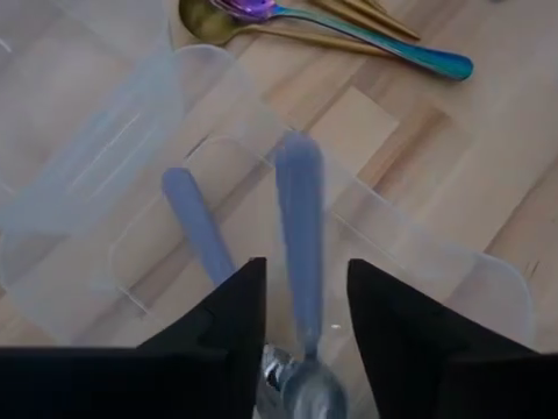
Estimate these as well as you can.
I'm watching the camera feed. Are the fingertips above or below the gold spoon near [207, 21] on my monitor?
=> below
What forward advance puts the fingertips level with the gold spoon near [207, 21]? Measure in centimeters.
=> around 17.9 centimeters
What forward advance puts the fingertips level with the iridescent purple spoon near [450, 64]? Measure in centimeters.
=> around 17.6 centimeters
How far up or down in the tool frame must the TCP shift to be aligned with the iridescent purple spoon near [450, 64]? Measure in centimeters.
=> 6.3 centimeters up
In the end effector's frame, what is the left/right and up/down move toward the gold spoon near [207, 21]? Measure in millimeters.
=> 57 millimeters to the left, 90 millimeters up
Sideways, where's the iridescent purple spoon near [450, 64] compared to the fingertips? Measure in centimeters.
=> 10.6 centimeters to the right
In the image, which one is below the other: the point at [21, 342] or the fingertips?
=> the point at [21, 342]
